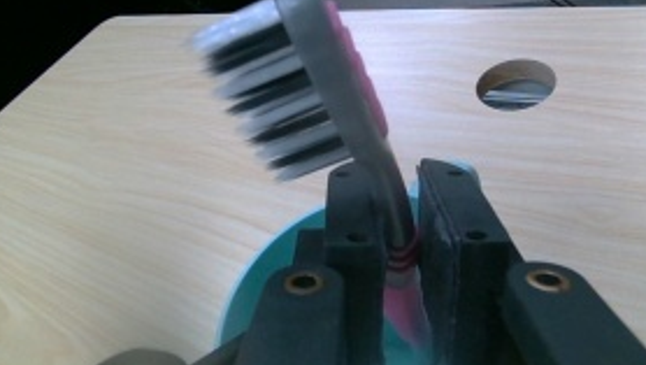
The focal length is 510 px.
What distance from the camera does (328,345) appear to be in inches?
2.31

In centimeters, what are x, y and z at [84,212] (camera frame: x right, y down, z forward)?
(-18.4, 2.3, 40.2)

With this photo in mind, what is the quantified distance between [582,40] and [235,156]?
0.25 meters

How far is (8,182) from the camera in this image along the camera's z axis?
1.568 feet

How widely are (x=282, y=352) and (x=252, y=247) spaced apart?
10.18 inches

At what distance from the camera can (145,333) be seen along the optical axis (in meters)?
0.30

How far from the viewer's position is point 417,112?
0.34 meters

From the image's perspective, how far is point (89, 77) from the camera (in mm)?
567

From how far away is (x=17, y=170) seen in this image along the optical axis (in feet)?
1.60

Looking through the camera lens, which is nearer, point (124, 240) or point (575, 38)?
point (575, 38)

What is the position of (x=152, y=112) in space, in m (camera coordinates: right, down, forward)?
(-0.154, -0.064, 0.466)

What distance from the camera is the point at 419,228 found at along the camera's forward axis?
97mm

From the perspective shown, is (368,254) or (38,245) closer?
(368,254)

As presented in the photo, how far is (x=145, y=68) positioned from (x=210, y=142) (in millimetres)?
182

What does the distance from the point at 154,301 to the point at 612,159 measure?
27.4 centimetres

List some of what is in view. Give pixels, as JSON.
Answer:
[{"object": "toothbrush", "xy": [347, 112]}]

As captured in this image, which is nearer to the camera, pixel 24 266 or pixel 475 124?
pixel 475 124

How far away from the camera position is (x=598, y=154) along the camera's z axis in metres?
0.26
